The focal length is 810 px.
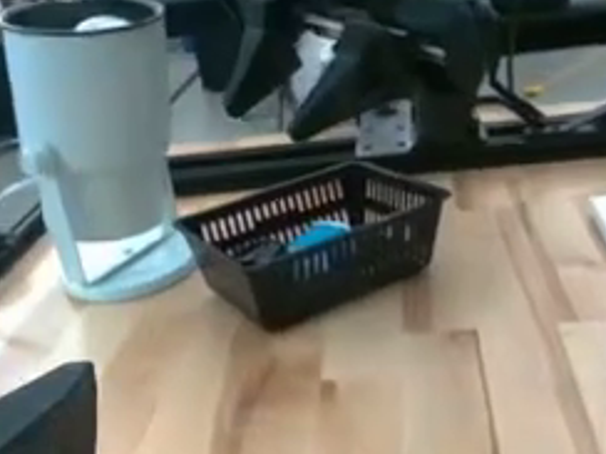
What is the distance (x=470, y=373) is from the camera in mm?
435

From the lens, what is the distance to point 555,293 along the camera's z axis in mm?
501

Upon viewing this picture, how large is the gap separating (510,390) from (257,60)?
24.3 centimetres

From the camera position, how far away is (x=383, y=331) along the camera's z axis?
1.592 ft

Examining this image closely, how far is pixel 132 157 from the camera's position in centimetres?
54.1

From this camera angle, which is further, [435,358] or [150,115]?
[150,115]

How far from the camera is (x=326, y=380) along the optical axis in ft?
1.461

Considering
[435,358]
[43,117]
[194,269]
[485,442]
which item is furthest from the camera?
[194,269]

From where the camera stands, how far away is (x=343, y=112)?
1.533 feet

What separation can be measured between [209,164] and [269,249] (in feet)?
0.773

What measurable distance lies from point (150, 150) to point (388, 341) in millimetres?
210

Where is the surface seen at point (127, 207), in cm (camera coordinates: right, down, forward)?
(-12.1, -1.3, 55.5)

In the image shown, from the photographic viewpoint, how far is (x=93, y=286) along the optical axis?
1.860ft

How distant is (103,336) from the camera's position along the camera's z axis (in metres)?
0.523

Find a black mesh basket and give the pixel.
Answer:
(319, 239)

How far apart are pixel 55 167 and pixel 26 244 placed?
0.179 m

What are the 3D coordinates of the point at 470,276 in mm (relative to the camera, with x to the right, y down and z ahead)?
(111, 33, 536)

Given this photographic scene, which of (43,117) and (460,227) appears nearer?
(43,117)
